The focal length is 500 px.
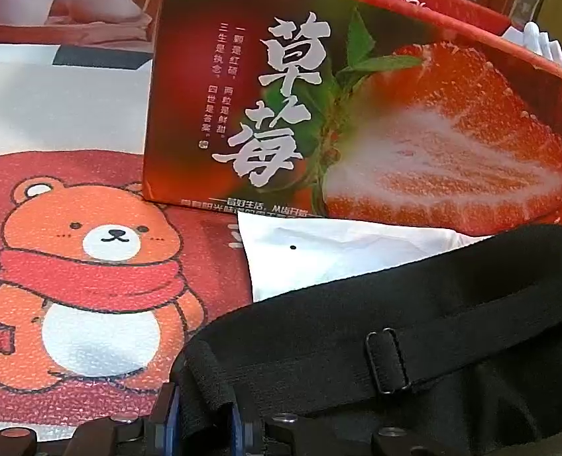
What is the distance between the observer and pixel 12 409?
0.14 metres

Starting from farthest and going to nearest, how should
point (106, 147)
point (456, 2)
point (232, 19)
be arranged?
1. point (456, 2)
2. point (106, 147)
3. point (232, 19)

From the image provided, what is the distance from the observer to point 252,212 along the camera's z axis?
10.09 inches

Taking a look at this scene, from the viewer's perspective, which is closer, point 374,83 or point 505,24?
point 374,83

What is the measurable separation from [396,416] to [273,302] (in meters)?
0.06

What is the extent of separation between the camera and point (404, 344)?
0.17 metres

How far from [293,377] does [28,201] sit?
0.534 feet

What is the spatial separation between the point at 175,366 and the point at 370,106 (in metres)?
0.15

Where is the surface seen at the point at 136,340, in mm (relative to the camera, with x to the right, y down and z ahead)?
(-55, 43, 180)

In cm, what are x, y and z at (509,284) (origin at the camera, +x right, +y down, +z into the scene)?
(10.5, 2.3, 20.7)

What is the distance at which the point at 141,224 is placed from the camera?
23.5cm

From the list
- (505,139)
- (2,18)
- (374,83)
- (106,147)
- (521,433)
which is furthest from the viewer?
(2,18)

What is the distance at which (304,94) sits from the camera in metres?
0.22

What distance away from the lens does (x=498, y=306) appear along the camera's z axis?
0.20m

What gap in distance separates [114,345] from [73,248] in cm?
5.9

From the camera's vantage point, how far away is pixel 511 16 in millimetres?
632

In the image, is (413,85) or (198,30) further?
(413,85)

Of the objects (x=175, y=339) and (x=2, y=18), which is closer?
(x=175, y=339)

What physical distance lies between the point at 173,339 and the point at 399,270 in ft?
0.33

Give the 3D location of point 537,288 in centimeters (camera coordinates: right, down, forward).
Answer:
(11.7, 2.4, 20.1)

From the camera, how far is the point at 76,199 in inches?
9.37

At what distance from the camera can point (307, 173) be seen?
24.5cm

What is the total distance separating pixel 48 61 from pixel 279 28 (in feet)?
0.91
